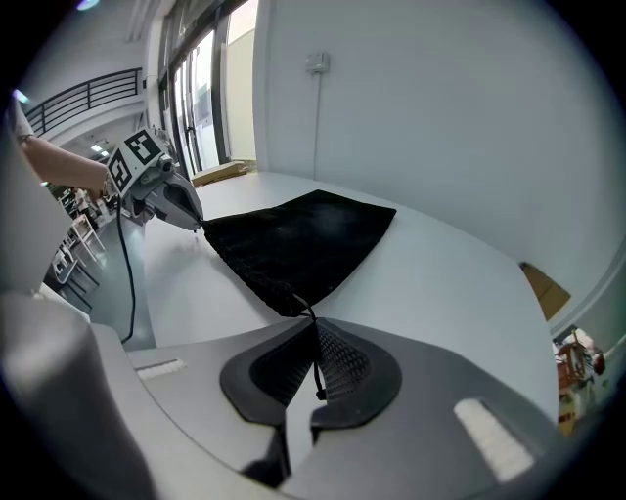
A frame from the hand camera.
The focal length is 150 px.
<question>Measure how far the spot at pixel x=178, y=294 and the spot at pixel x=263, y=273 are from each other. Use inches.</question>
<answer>4.9</answer>
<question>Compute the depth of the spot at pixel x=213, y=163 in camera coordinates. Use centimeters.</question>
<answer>163.1</answer>
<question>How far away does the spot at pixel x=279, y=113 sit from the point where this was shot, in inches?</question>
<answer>22.6</answer>
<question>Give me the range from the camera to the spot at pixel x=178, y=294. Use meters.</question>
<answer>0.152</answer>
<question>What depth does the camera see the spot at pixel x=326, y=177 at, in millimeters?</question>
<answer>645</answer>
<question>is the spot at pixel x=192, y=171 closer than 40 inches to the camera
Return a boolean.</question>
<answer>false</answer>
